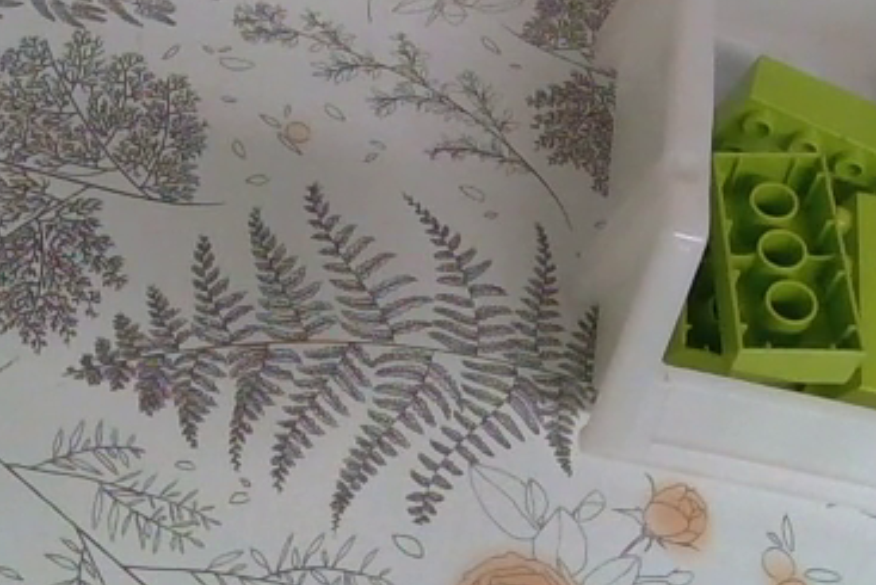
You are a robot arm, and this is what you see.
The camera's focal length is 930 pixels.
- fingertips → the lime green brick @ (874, 149): 25.0 cm
